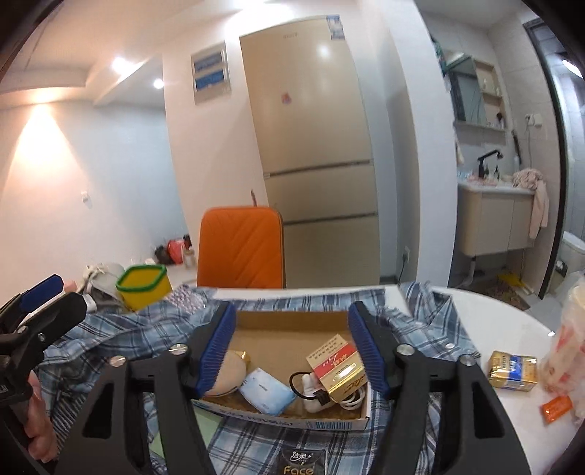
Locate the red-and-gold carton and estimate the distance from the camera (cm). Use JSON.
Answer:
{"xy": [338, 367], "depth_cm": 22.5}

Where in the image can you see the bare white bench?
[494, 314]

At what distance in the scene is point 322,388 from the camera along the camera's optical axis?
0.229m

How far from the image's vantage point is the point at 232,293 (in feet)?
1.681

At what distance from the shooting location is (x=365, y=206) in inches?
39.29

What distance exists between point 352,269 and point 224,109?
140.4 cm

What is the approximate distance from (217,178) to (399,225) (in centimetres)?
138.0

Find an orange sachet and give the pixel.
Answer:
(556,409)

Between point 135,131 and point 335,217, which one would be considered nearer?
point 335,217

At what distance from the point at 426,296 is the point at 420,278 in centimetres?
95.3

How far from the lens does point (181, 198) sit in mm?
1707

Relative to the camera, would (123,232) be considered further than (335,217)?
Yes

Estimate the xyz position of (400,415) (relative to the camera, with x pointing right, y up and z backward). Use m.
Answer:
(0.029, -0.046, -0.042)

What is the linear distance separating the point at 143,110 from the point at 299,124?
2.969 m

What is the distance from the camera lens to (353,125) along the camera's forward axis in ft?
2.852

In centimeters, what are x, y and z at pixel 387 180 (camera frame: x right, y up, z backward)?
(65.8, 45.9, -141.2)

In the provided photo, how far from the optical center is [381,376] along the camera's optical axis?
64 mm

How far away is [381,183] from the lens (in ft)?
4.695

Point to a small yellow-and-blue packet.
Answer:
(512,370)

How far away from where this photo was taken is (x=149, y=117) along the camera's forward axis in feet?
7.950

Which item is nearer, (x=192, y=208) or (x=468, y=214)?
(x=468, y=214)
